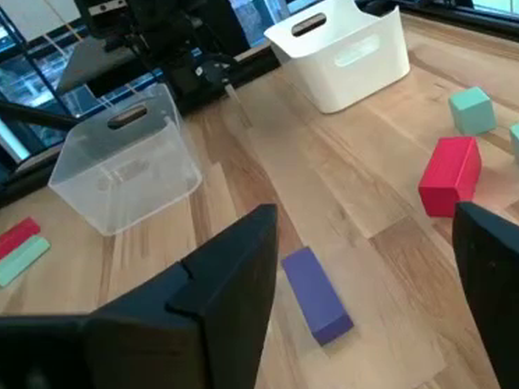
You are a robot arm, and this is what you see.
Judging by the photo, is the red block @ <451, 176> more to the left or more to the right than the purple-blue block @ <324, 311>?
Right.
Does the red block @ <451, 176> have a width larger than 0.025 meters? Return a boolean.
True
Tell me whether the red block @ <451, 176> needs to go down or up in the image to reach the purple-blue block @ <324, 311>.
Down.
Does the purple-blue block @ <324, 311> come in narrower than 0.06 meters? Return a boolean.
True
